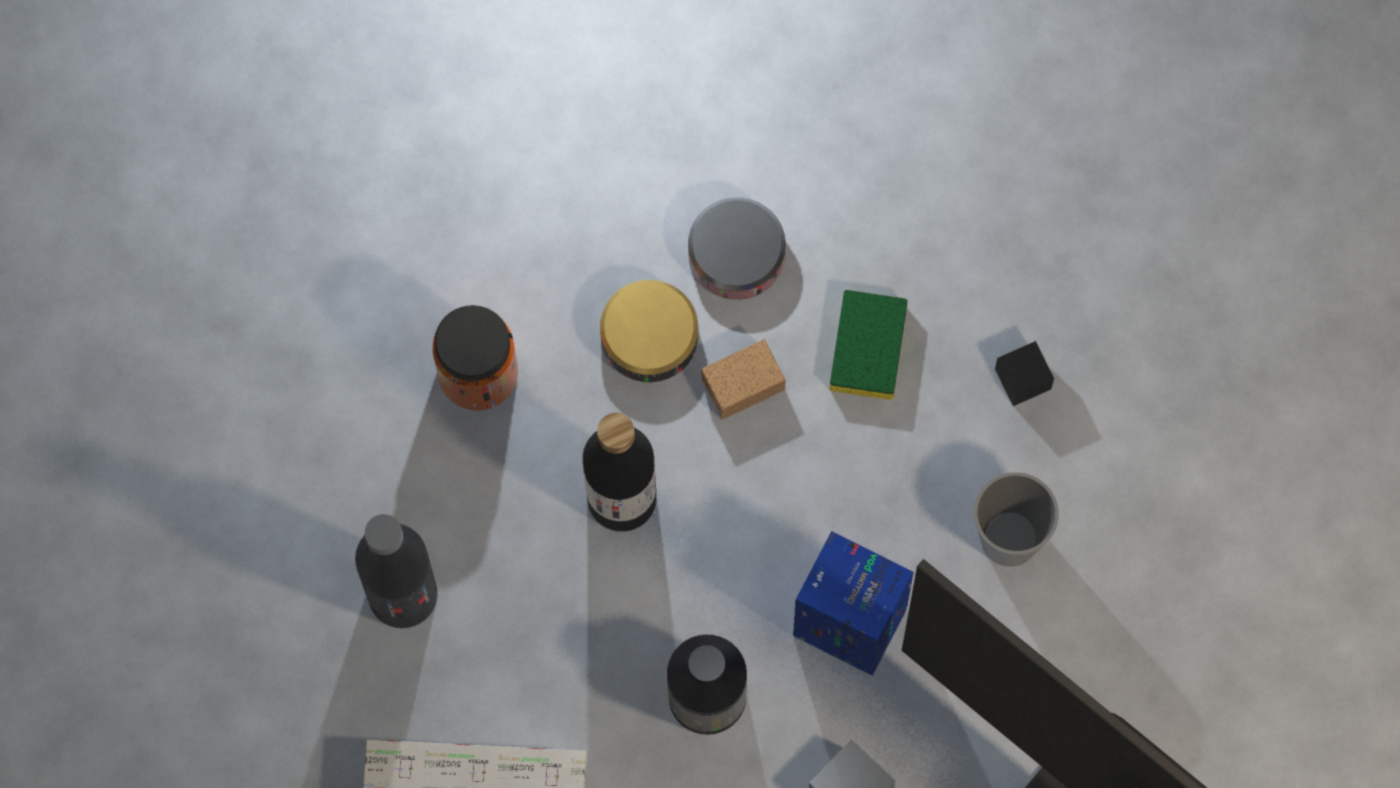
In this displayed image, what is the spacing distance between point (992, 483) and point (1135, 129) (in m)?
0.381

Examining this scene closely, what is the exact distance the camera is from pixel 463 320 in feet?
12.646

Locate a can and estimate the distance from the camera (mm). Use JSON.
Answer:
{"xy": [736, 248], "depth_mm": 3943}

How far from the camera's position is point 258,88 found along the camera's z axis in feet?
13.189

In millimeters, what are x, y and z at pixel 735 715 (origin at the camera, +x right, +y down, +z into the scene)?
(30, 271, 3837)

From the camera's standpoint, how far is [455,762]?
3823 millimetres

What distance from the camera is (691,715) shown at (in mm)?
3799

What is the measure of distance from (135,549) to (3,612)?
124 millimetres

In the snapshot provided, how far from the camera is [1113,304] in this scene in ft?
13.007

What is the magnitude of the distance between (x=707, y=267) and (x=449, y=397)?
25.0 cm

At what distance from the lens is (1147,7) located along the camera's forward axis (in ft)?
13.239

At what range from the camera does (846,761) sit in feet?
12.498

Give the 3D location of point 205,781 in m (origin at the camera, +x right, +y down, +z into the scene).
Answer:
(-0.419, 0.328, 3.860)

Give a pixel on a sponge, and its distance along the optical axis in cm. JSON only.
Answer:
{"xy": [868, 344], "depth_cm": 393.1}

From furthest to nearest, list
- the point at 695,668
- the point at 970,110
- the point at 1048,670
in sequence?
the point at 970,110, the point at 695,668, the point at 1048,670

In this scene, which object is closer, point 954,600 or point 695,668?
point 954,600

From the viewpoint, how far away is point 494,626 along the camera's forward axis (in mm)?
3893

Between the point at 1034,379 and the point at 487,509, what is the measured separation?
48.3 cm

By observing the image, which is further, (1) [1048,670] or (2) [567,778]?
(2) [567,778]
